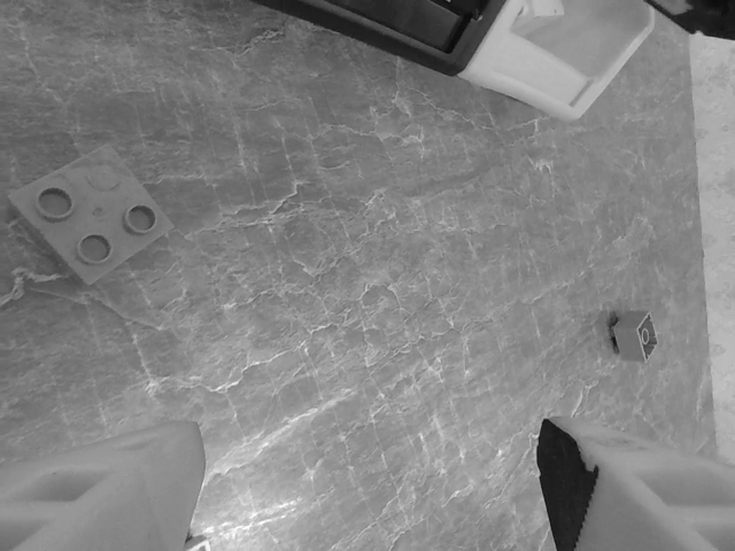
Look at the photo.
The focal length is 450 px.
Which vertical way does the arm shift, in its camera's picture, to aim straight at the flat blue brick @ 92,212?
Direction: up.
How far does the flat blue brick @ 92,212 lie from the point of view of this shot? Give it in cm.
I'd estimate 13.4 cm.
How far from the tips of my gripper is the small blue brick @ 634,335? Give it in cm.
About 34.4 cm straight-line.
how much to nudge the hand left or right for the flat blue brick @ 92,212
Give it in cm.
8.3 cm to the left, approximately.
